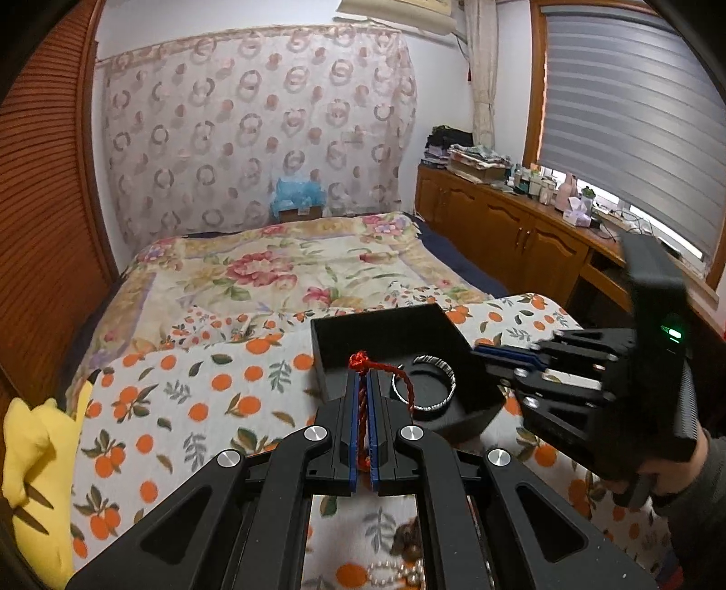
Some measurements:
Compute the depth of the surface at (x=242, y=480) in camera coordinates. 0.06 m
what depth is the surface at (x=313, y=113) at 1.56 m
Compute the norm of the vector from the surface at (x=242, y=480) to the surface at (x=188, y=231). 2.13 m
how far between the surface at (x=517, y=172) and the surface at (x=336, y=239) 1.36 m
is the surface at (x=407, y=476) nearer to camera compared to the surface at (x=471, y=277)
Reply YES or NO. YES
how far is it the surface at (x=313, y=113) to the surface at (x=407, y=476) 2.08 m
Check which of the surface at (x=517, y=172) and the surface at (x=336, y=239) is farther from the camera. The surface at (x=517, y=172)
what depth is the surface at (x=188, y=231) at 1.68 m
